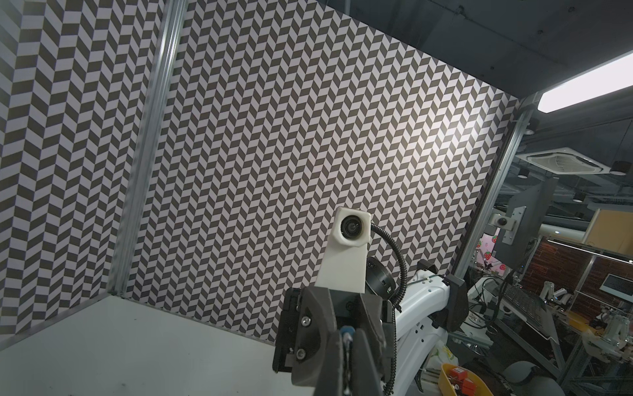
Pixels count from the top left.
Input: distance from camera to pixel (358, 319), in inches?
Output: About 7.4 in.
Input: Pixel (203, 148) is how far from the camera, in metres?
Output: About 0.654 m.
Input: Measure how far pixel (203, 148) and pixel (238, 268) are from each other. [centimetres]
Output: About 36.2 cm.
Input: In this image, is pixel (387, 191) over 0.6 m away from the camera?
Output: Yep.
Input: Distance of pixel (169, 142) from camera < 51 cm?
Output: Nope.
